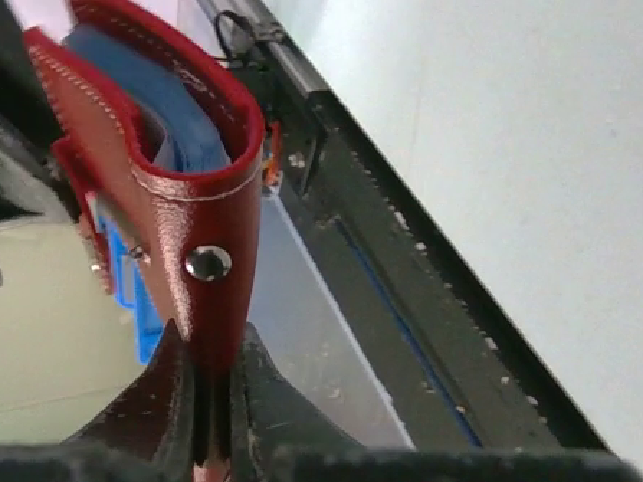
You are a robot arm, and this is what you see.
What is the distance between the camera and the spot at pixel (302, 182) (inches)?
20.7
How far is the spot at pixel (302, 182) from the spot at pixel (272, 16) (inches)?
6.4
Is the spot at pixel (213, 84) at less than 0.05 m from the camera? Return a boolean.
false
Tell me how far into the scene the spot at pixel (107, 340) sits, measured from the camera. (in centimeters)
158.7
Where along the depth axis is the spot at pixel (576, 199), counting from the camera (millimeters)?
298
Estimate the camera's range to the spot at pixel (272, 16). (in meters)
0.565
